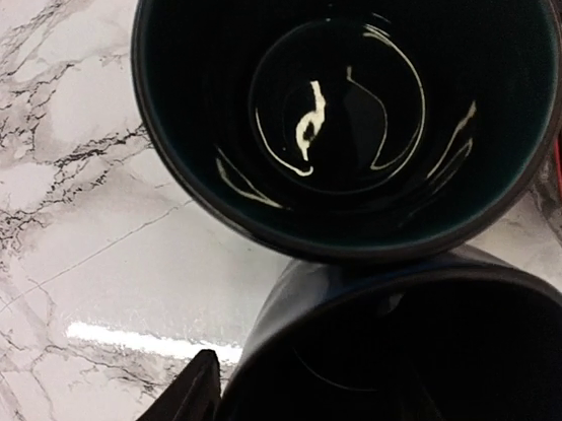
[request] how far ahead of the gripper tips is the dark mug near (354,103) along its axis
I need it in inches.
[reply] 3 in.
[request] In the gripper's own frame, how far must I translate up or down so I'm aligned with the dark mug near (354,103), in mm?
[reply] Up by 58 mm.
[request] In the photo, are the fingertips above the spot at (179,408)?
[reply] Yes.
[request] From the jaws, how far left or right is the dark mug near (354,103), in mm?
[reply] Right by 22 mm.
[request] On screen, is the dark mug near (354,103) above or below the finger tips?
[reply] Above.
